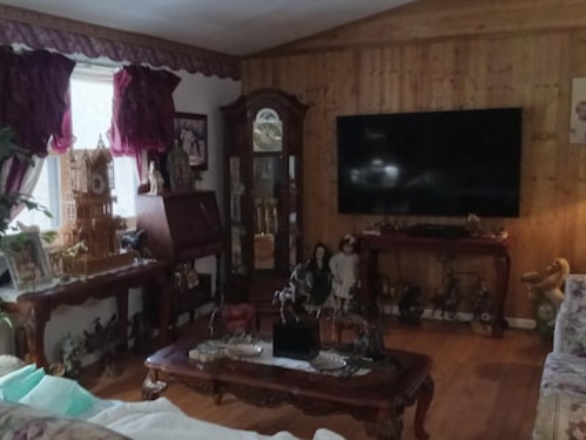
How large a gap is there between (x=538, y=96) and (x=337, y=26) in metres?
1.67

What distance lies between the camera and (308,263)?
5.76 m

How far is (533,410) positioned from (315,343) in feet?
4.57

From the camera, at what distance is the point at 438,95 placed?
543 centimetres

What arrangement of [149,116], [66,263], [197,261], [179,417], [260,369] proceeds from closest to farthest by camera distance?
[179,417] → [260,369] → [66,263] → [149,116] → [197,261]

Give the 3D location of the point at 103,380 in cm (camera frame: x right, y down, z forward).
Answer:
(-118, 100, 408)

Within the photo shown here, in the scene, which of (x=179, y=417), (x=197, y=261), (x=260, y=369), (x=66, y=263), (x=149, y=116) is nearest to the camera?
(x=179, y=417)

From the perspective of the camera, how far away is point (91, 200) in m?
4.08

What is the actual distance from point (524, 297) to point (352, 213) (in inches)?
59.1

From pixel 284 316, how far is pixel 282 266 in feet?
8.64

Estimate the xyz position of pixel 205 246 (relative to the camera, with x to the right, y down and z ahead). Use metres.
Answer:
(-0.66, 0.20, 5.03)

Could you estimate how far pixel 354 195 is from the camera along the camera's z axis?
5.67 metres

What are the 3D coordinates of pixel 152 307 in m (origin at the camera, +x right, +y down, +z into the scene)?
(-1.04, 0.64, 4.86)

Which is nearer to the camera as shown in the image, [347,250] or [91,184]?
[91,184]

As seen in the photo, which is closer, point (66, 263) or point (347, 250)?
point (66, 263)

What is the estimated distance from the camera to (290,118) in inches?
221

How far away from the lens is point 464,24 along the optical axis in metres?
5.28

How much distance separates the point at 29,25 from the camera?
3.76 meters

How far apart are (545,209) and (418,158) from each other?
3.30 feet

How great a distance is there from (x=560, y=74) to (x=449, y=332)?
205cm

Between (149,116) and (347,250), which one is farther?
(347,250)

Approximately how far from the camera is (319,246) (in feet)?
18.8

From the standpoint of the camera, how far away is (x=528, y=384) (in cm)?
405
